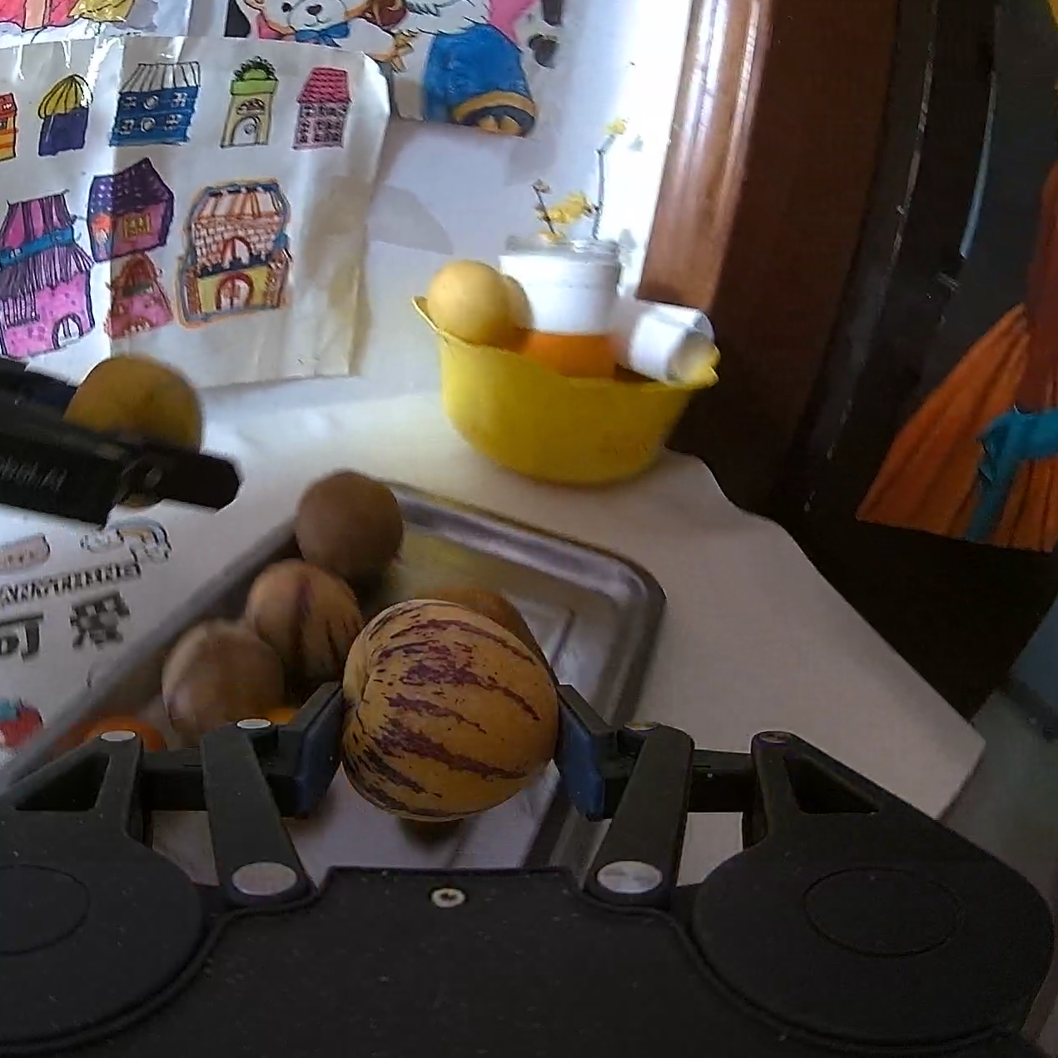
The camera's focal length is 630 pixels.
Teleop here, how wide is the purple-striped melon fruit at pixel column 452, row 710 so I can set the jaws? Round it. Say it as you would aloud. four centimetres
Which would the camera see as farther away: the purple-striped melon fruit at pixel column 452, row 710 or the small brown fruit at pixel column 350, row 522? the small brown fruit
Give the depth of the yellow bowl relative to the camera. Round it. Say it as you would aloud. thirty-seven centimetres
